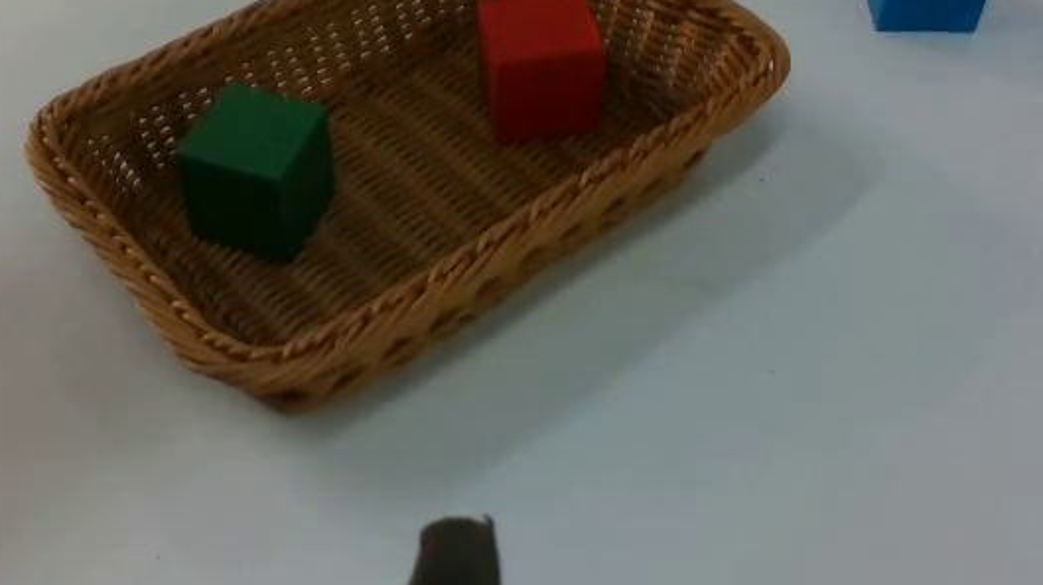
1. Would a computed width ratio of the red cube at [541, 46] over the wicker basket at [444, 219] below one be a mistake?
no
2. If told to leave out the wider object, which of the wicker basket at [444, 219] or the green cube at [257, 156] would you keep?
the green cube
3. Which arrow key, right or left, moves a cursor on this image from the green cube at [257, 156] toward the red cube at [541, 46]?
right
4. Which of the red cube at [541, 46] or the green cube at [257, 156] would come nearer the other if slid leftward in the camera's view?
the red cube
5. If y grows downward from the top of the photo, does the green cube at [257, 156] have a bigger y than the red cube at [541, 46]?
yes
